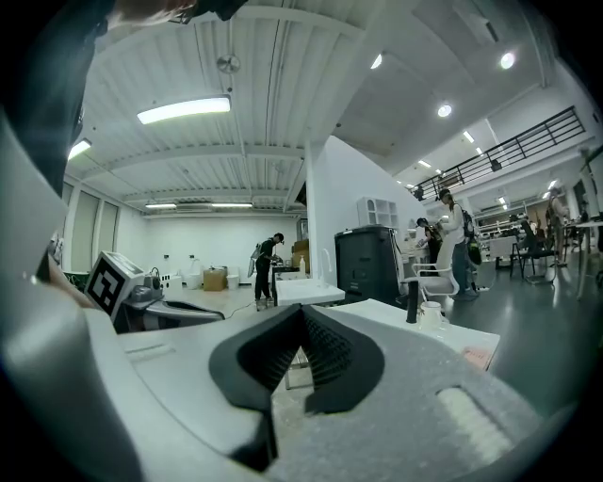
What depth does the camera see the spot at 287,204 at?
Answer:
Estimated at 4.02 meters.
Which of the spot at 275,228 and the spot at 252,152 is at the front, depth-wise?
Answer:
The spot at 252,152 is nearer.
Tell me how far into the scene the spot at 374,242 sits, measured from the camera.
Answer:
About 1.28 meters.
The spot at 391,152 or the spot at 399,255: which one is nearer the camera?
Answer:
Pretty sure it's the spot at 399,255.
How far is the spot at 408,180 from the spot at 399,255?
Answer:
I'd say 6.94 meters.
